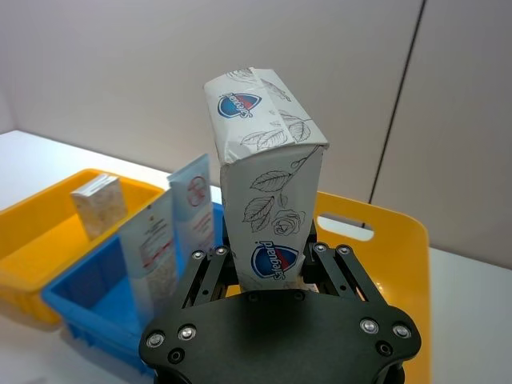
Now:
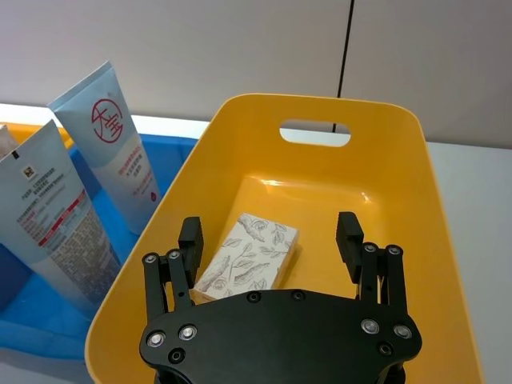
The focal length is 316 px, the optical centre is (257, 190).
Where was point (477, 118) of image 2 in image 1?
[490, 236]
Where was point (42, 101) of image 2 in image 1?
[134, 159]
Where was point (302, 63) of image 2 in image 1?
[342, 168]
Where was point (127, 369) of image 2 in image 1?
hidden
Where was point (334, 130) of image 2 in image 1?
[362, 227]
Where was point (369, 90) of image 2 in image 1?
[396, 197]
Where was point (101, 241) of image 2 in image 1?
[174, 274]
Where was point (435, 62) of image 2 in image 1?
[452, 185]
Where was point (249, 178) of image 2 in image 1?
hidden
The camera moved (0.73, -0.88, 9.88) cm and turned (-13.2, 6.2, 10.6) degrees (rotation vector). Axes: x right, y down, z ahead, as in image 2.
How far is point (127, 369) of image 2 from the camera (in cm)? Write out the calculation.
Match in image 1: hidden, so can't triangulate
Estimated depth ≈ 18.1 cm
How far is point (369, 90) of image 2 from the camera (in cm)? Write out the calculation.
Match in image 1: (396, 197)
Lens distortion: small
Without the rotation = (396, 197) rotated by (13.2, -6.2, -10.6) degrees = (353, 102)
Parallax in x = 353 − 369 = -16 px
Pixels from centre = 353 − 257 = 96 px
Depth = (focal length × move right − pixels from centre × move ahead) ÷ parallax = (316 × 0.73 − 96 × 9.88) ÷ (-16) = (230.68 − 948.48) ÷ (-16) = -717.8 ÷ (-16) = 44.9 cm
